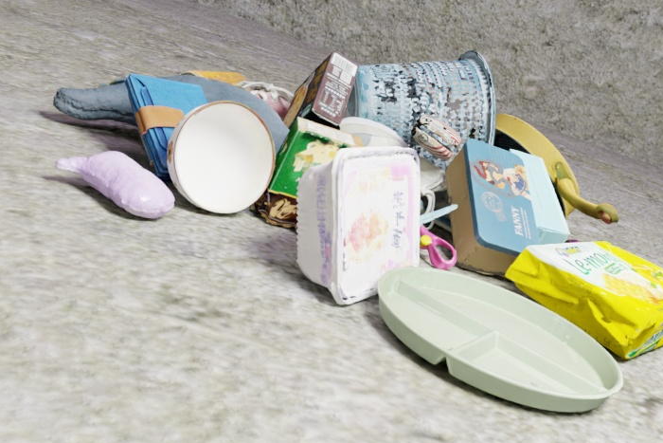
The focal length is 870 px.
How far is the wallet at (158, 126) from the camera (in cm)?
96.2
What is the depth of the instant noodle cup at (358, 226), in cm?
82.4
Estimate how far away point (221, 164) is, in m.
0.864
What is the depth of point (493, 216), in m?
1.002
